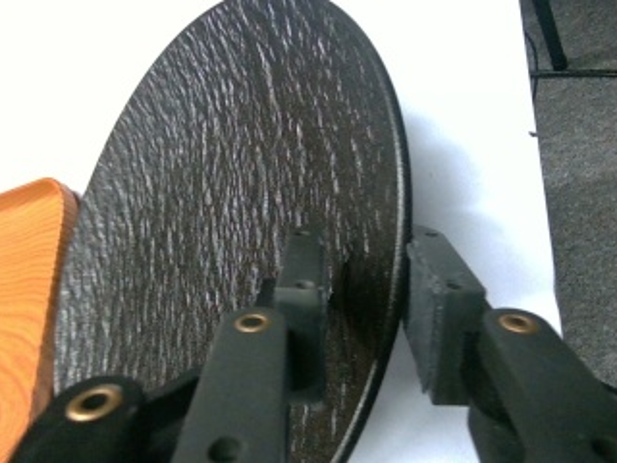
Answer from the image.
* **lens-to-point at (581, 112) distance (centimetres):** 68.6
* **viewer distance to the point at (465, 278) (centimetres):** 7.5
* **the plate at pixel (228, 174) depth (centimetres):** 17.3
* **estimated depth of the point at (448, 122) (centimetres):** 14.8
* **shallower of the point at (53, 271) and the point at (529, 230):** point at (529, 230)
